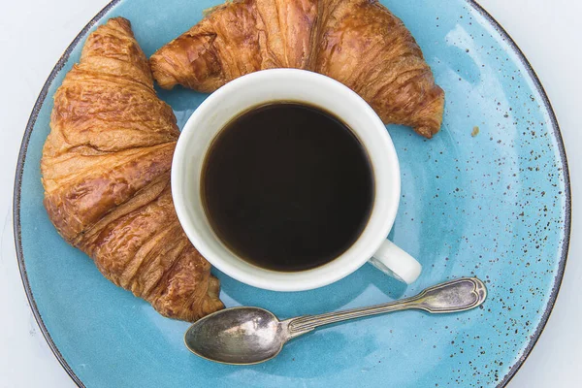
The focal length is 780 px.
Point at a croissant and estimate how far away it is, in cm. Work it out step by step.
Location: (122, 177)
Edge pixels: (87, 38), (163, 314)
Apparent size = √((163 - 87)² + (314 - 38)²) = 286 px
Real size ≈ 12.0 cm
Distance = focal length × real size / apparent size = 780 × 12.0 / 286 = 32.7 cm
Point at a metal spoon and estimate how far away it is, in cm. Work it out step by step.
Location: (274, 333)
Edge pixels: (187, 344), (484, 289)
Apparent size = √((484 - 187)² + (344 - 289)²) = 302 px
Real size ≈ 13.6 cm
Distance = focal length × real size / apparent size = 780 × 13.6 / 302 = 35.1 cm
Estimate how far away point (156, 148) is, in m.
0.327
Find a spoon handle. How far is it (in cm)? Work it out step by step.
Location: (422, 301)
Edge pixels: (288, 326), (486, 289)
Apparent size = √((486 - 288)² + (326 - 289)²) = 201 px
Real size ≈ 9.1 cm
Distance = focal length × real size / apparent size = 780 × 9.1 / 201 = 35.3 cm
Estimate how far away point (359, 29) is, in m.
0.333
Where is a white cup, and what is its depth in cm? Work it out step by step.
Location: (331, 104)
Edge pixels: (191, 115), (420, 265)
Apparent size = √((420 - 191)² + (265 - 115)²) = 274 px
Real size ≈ 10.9 cm
Distance = focal length × real size / apparent size = 780 × 10.9 / 274 = 31.0 cm
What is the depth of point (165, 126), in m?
0.335
